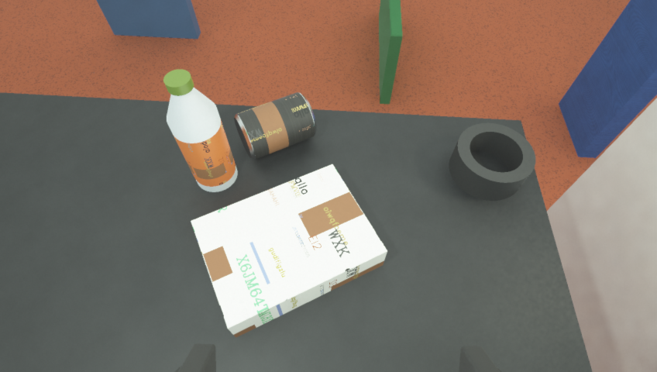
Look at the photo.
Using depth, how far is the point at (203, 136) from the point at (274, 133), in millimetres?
118

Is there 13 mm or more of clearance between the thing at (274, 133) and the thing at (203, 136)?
yes

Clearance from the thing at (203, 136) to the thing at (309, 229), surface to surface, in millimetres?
60

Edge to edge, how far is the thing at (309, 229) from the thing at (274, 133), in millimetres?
75

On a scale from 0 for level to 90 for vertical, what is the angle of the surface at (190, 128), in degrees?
64

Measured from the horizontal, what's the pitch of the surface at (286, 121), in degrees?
41

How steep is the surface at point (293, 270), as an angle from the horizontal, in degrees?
0

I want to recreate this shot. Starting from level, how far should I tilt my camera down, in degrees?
57

